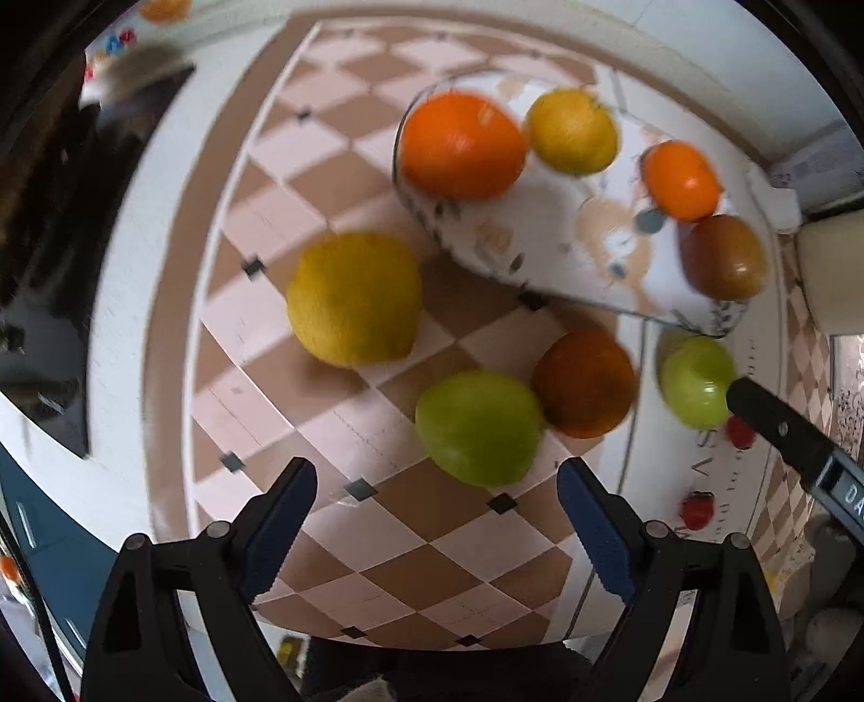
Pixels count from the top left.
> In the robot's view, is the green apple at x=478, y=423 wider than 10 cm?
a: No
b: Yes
a: No
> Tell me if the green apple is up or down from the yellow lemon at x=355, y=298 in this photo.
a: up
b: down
b: down
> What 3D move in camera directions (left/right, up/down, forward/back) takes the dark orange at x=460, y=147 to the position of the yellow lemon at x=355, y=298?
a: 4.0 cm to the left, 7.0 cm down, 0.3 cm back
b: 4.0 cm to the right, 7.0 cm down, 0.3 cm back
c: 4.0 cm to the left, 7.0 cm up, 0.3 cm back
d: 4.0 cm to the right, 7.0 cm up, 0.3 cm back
a: 4.0 cm to the left, 7.0 cm down, 0.3 cm back
